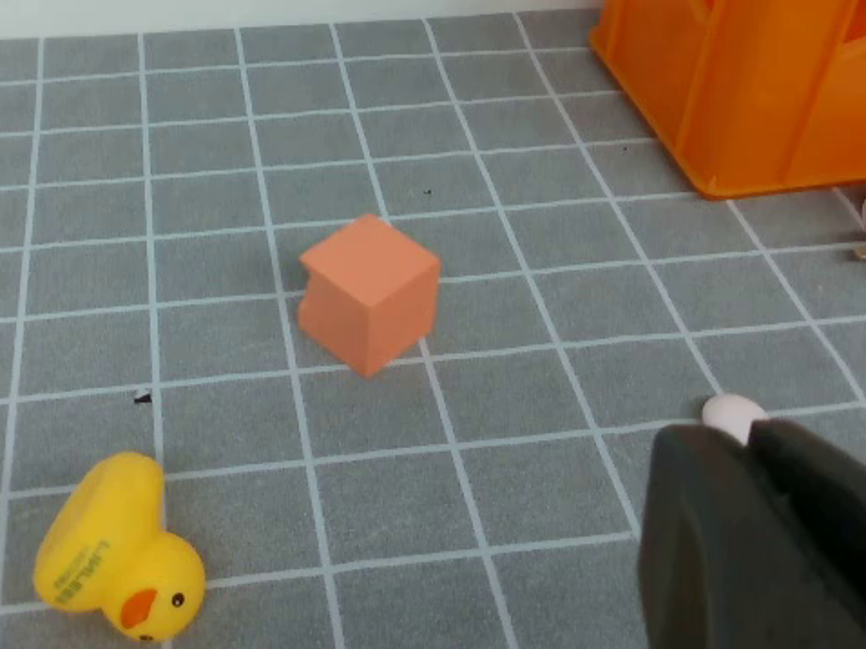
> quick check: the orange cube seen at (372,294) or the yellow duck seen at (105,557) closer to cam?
the yellow duck
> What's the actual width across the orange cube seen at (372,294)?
approximately 5 centimetres
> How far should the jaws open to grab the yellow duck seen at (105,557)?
approximately 5 centimetres
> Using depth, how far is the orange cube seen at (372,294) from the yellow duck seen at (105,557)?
approximately 13 centimetres
